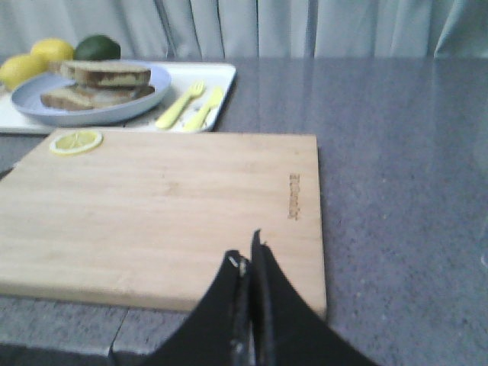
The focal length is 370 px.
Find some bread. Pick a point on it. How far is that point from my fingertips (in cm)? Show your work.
Where the fingertips would meet: at (251, 277), depth ≈ 11.7 cm
Bread: at (97, 74), depth ≈ 49.6 cm
Ahead = object depth - fingertip depth = 49.6 - 11.7 = 37.9 cm
Right of the fingertips ≈ -19.2 cm
Down from the fingertips ≈ -16.3 cm
Straight-line distance = √(ahead² + right² + down²) = √(37.9² + (-19.2)² + (-16.3)²) = 45.5 cm
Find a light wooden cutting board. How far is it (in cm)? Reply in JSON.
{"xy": [131, 221], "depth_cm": 32.8}
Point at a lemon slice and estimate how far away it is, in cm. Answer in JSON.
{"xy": [80, 141], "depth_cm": 44.8}
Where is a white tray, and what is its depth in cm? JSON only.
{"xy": [216, 74], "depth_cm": 67.9}
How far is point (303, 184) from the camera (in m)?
0.36
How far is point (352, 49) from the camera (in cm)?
74.4
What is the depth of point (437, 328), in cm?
25.1
